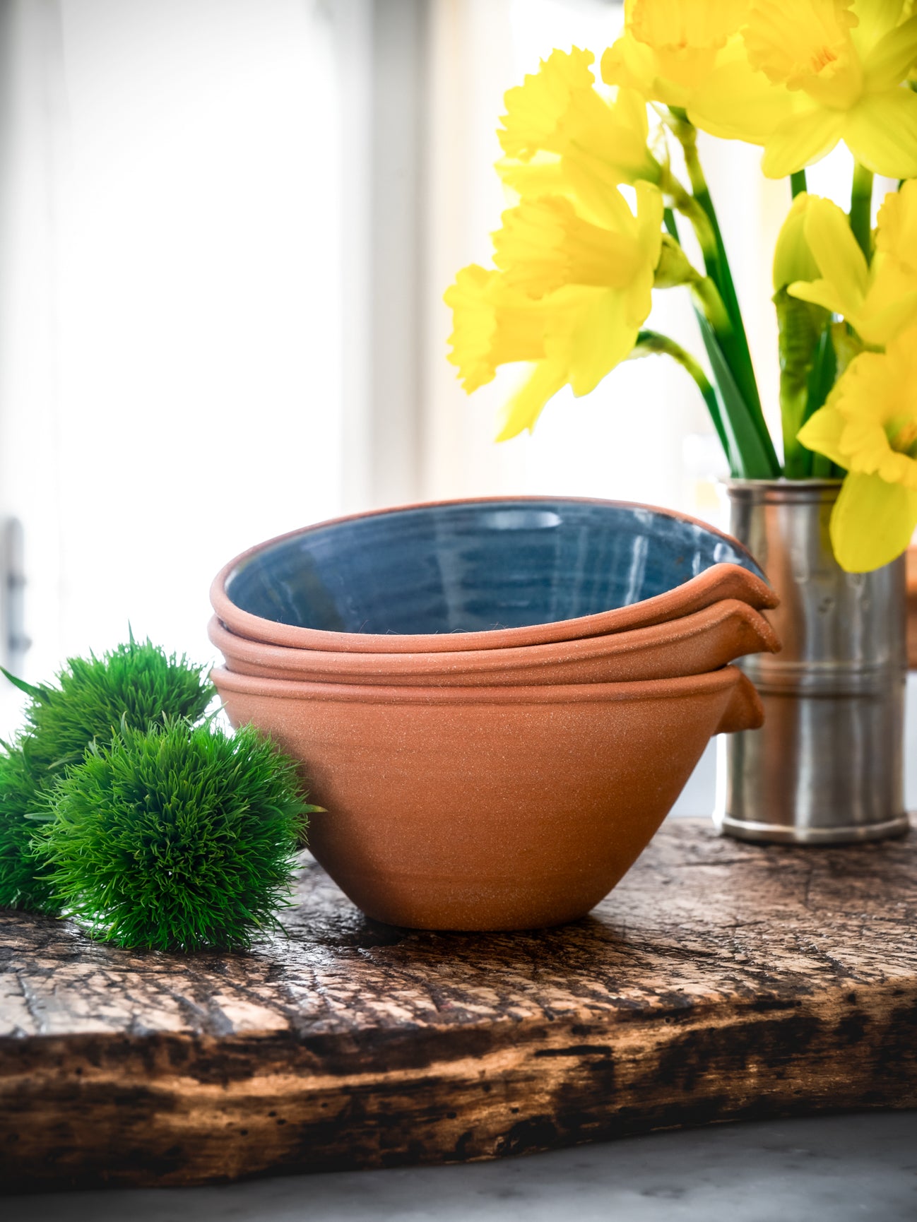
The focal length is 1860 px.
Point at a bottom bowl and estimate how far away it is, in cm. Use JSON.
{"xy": [488, 787], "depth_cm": 50.9}
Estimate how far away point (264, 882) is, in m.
0.511
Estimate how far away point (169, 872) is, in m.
0.496
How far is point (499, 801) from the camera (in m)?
0.511
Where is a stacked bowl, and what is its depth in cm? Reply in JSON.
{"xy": [489, 693], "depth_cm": 50.1}
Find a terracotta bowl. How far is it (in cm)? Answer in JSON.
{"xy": [526, 662], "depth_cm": 50.0}
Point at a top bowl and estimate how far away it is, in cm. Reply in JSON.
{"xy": [480, 576], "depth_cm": 63.3}
